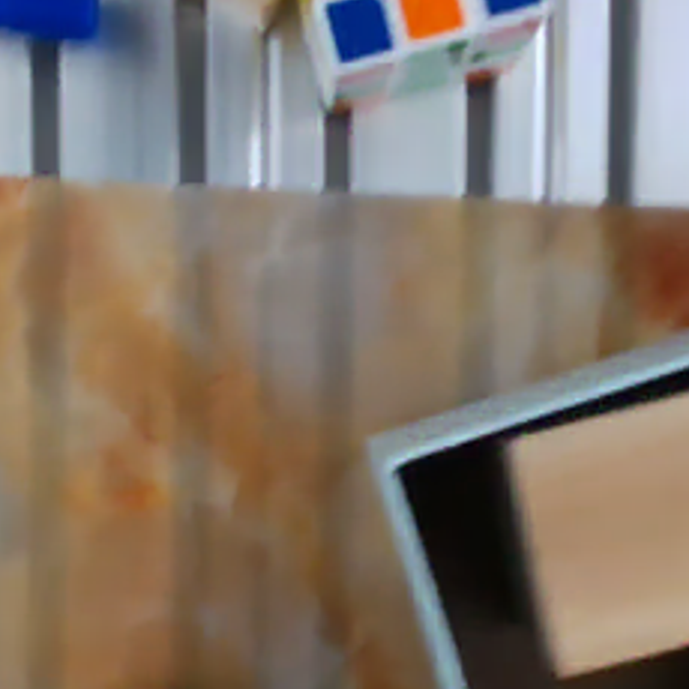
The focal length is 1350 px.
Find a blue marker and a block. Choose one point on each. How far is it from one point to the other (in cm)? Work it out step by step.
Blue marker: pixel (37, 7), depth ~ 35.2 cm
Block: pixel (654, 519), depth ~ 32.1 cm
Gap in the image plane ~ 20.2 cm
Depth gap = 35.2 - 32.1 = 3.1 cm
Distance = sqrt(gap in the image plane**2 + depth gap**2) = sqrt(20.2**2 + 3.1**2) = 20.4 cm
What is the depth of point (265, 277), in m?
0.37
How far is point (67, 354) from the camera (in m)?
0.37
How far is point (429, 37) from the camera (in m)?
0.32
